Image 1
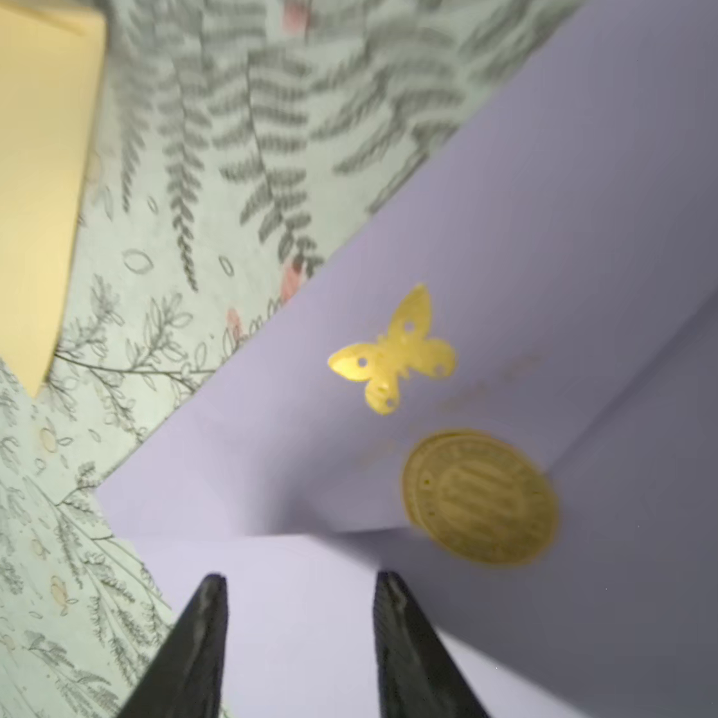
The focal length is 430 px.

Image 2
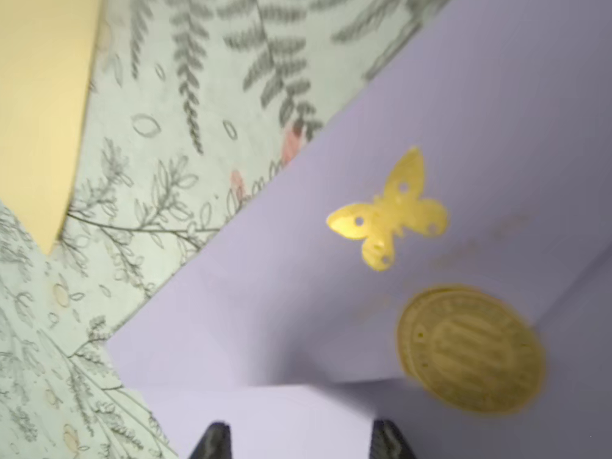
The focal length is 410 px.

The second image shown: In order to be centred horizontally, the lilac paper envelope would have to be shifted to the left.
